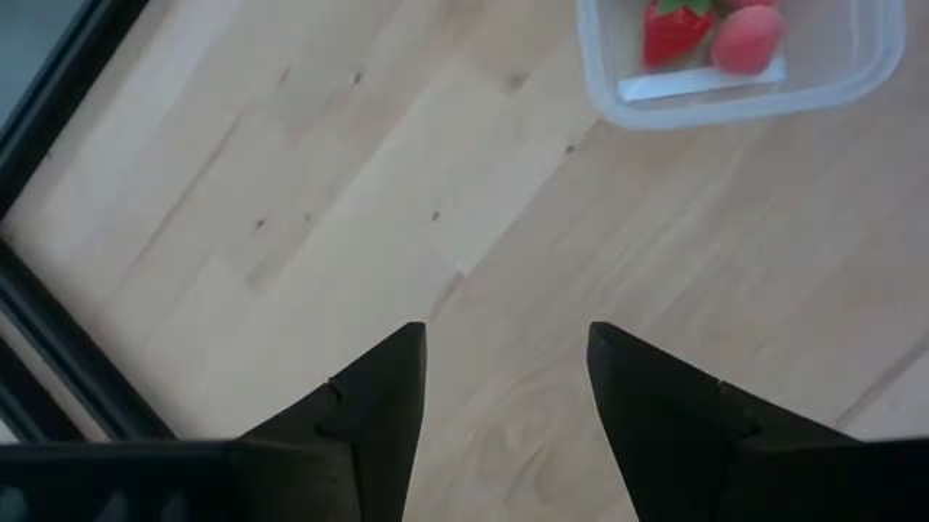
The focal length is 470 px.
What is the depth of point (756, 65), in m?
0.222
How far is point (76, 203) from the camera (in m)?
0.335
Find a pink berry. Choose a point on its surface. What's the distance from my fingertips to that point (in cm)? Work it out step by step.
Where the fingertips would meet: at (511, 347), depth ~ 11.0 cm
Pink berry: at (749, 34), depth ~ 22.0 cm
Forward = object depth - fingertip depth = 22.0 - 11.0 = 11.0 cm
Right of the fingertips ~ 12.3 cm
Down from the fingertips ~ -12.9 cm
Distance = sqrt(forward**2 + right**2 + down**2) = sqrt(11.0**2 + 12.3**2 + (-12.9)**2) = 20.9 cm
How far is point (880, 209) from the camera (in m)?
0.227
